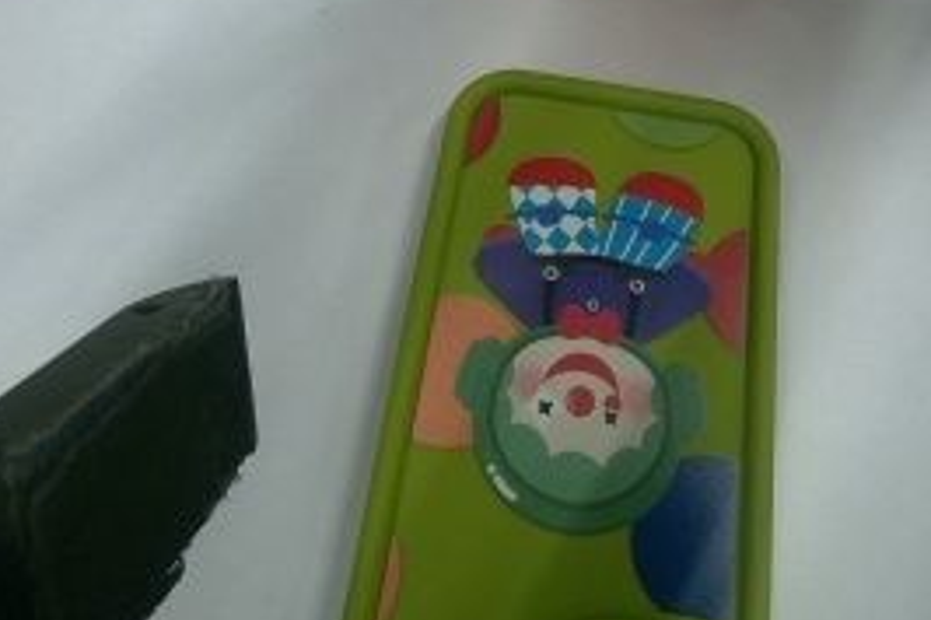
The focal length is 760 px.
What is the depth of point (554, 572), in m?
0.136
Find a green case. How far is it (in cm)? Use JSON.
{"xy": [565, 541], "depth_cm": 13.8}
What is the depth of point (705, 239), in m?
0.163
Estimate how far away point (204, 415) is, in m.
0.079
